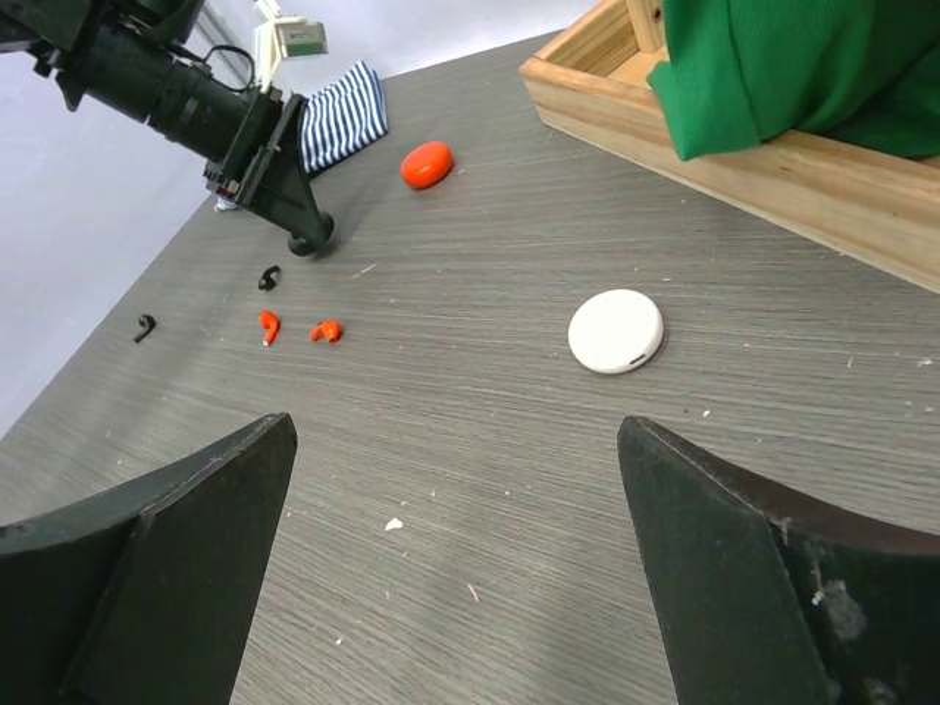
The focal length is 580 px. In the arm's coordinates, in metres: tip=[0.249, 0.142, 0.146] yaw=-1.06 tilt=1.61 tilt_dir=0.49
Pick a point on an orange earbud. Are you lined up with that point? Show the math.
Orange earbud: pixel (269, 319)
Where the gripper would land, going straight down: (607, 600)
Error right in the picture: about -0.245 m
Error up in the picture: about 0.269 m
Picture right, in the arm's axes = (cos(yaw), sin(yaw)) = (cos(-1.06), sin(-1.06)) = (0.489, -0.872)
Picture up, in the arm's axes = (-sin(yaw), cos(yaw)) = (0.872, 0.489)
Move = error right * picture right + error up * picture up = -0.245 * (0.489, -0.872) + 0.269 * (0.872, 0.489) = (0.115, 0.345) m
Goal = tip + move = (0.249, 0.142) + (0.115, 0.345) = (0.364, 0.487) m
Distance to move = sqrt(0.115^2 + 0.345^2) = 0.364 m
Lined up (within 0.02 m)? 0.364 >= 0.02, so no
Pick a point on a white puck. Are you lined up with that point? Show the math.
White puck: pixel (614, 331)
Where the gripper would land, going straight down: (607, 600)
Error right in the picture: about 0.031 m
Error up in the picture: about 0.126 m
Picture right, in the arm's axes = (cos(yaw), sin(yaw)) = (cos(-1.06), sin(-1.06)) = (0.489, -0.872)
Picture up, in the arm's axes = (-sin(yaw), cos(yaw)) = (0.872, 0.489)
Move = error right * picture right + error up * picture up = 0.031 * (0.489, -0.872) + 0.126 * (0.872, 0.489) = (0.125, 0.035) m
Goal = tip + move = (0.249, 0.142) + (0.125, 0.035) = (0.374, 0.177) m
Distance to move = sqrt(0.125^2 + 0.035^2) = 0.130 m
Lined up (within 0.02 m)? 0.130 >= 0.02, so no
